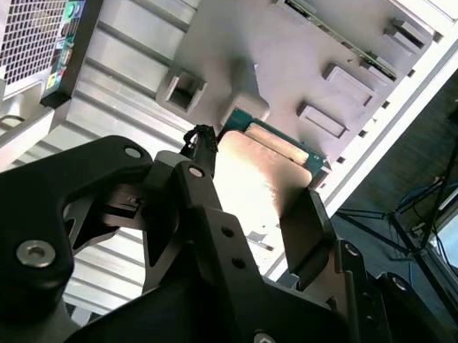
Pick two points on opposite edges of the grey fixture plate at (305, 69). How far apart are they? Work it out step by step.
Physical size ≈ 22.3 cm
Edges: (189, 30), (394, 86)
Size in pixels = sqrt((394 - 189)^2 + (86 - 30)^2) = 213 px
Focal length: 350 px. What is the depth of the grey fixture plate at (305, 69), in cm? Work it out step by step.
Depth = focal length * physical size / size in pixels = 350 * 22.3 / 213 = 36.6 cm
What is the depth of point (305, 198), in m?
0.152
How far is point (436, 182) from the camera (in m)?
1.248
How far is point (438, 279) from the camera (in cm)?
101.9
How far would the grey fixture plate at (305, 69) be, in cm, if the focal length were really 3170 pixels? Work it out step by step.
Depth = focal length * physical size / size in pixels = 3170 * 22.3 / 213 = 331.9 cm
